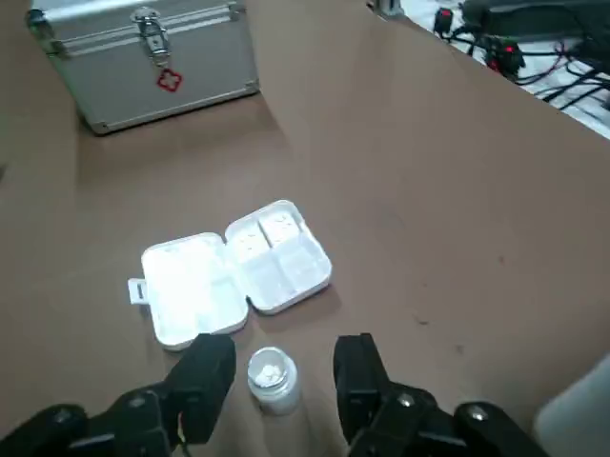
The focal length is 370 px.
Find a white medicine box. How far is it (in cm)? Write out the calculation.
Pixel: (202, 276)
Edges: (148, 304), (319, 243)
Size in the image = √((319 − 148)² + (304 − 243)²) = 182 px
Physical size ≈ 15.3 cm
Depth = focal length × physical size / size in the image = 370 × 15.3 / 182 = 31.1 cm
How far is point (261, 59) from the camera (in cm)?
64.3
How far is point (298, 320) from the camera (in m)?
0.314
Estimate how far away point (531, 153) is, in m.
0.432
